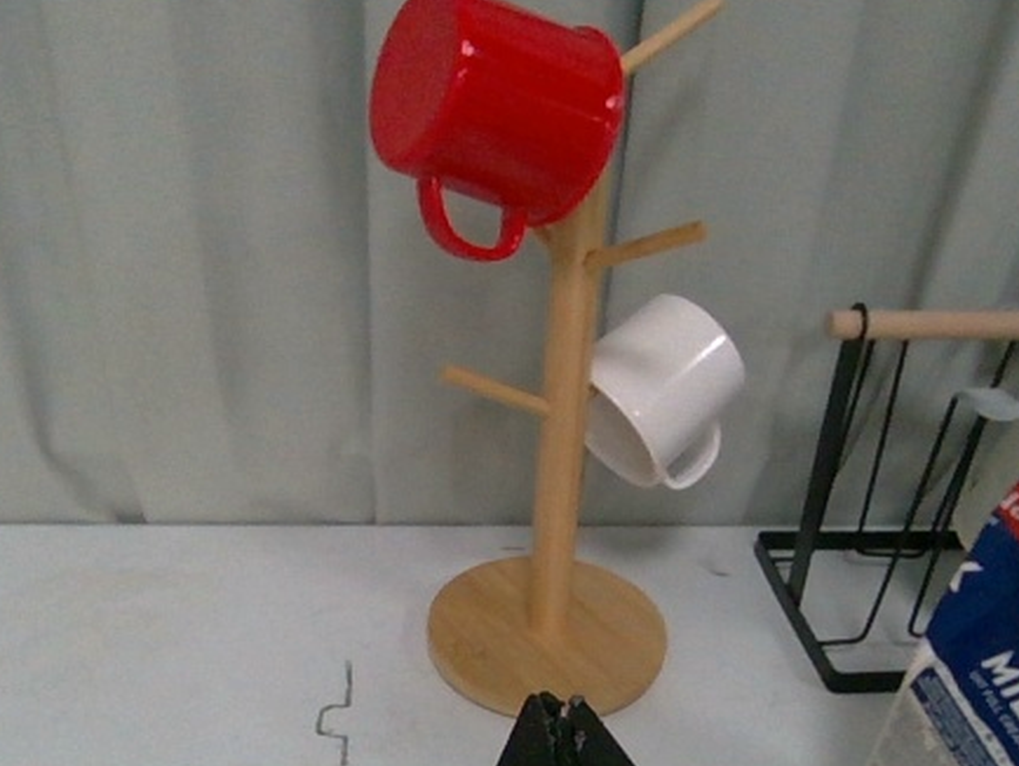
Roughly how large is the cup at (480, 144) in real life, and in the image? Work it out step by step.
Physical size ≈ 8.3 cm
Edges: (445, 248), (527, 10)
Apparent size = √((527 − 445)² + (248 − 10)²) = 252 px
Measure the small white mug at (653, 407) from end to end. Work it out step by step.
Physical size ≈ 8.7 cm
Edges: (628, 479), (690, 304)
Apparent size = √((690 − 628)² + (479 − 304)²) = 186 px
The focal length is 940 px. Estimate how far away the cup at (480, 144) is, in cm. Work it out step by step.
Depth = focal length × physical size ÷ apparent size = 940 × 8.3 ÷ 252 = 31.0 cm
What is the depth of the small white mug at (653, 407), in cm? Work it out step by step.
Depth = focal length × physical size ÷ apparent size = 940 × 8.7 ÷ 186 = 44.0 cm
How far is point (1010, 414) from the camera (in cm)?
38.0
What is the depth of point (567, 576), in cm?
46.4
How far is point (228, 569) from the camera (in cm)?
55.2
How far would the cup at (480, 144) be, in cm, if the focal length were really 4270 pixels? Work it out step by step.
Depth = focal length × physical size ÷ apparent size = 4270 × 8.3 ÷ 252 = 140.6 cm
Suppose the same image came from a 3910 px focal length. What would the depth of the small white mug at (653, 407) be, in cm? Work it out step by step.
Depth = focal length × physical size ÷ apparent size = 3910 × 8.7 ÷ 186 = 182.9 cm
